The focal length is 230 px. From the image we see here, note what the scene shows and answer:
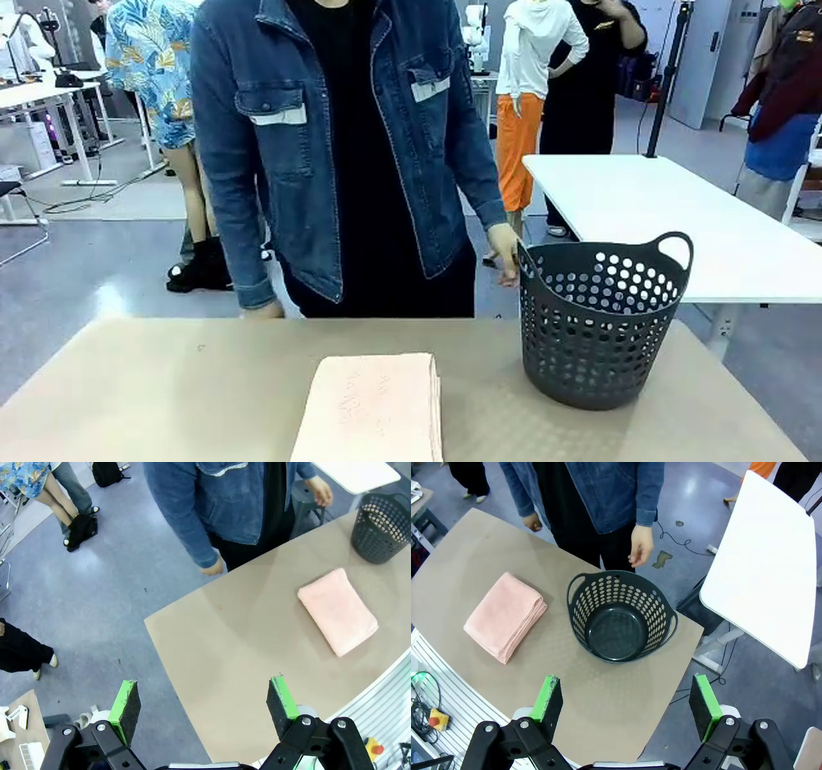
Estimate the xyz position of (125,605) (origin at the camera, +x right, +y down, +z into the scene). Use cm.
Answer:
(-66.4, -12.0, 186.7)

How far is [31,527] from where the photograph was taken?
2.629 m

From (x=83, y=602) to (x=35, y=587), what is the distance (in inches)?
33.99

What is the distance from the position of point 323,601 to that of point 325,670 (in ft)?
0.725

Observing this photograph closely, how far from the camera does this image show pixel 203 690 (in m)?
0.707

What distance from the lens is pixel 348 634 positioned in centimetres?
62.0

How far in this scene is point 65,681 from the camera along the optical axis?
68.69 inches

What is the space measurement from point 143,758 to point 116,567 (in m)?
1.637

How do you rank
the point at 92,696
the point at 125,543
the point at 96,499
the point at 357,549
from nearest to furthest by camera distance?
the point at 357,549 < the point at 92,696 < the point at 125,543 < the point at 96,499

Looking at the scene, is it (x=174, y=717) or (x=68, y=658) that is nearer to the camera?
(x=174, y=717)

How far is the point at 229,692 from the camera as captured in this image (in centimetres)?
69.2

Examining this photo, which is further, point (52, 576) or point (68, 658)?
point (52, 576)

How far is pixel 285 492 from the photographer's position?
62.2 cm

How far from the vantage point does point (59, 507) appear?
1.830 metres

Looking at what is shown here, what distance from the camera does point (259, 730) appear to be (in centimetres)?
64.0

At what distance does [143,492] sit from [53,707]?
2.416 meters

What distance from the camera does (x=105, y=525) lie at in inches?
88.11

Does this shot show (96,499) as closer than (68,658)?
No

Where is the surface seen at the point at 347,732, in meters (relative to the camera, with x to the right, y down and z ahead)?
(0.064, 0.050, 0.082)

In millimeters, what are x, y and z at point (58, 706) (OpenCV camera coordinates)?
(-1292, 766, 1685)

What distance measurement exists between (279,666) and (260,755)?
0.287m

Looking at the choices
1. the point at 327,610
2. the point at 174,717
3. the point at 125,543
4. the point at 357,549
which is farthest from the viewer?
the point at 125,543

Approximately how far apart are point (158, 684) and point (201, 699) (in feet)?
3.276
